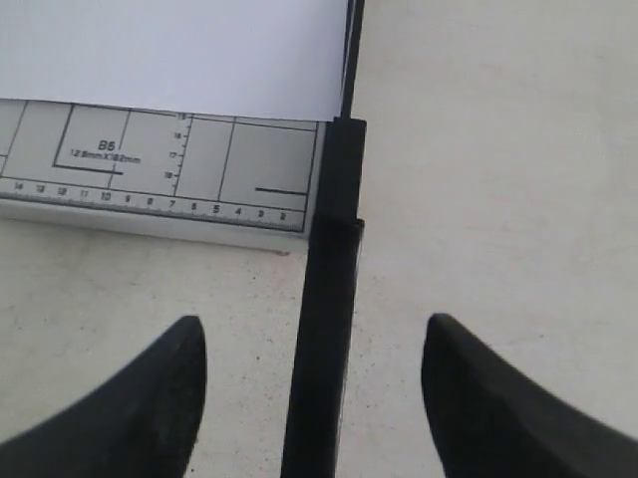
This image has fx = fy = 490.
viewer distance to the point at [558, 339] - 23.7 cm
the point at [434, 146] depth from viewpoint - 27.0 cm
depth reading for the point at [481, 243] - 25.3 cm
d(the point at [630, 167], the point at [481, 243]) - 9.2 cm
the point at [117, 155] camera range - 23.1 cm
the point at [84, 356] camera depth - 24.0 cm
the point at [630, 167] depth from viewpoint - 26.4 cm
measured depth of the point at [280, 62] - 24.4 cm
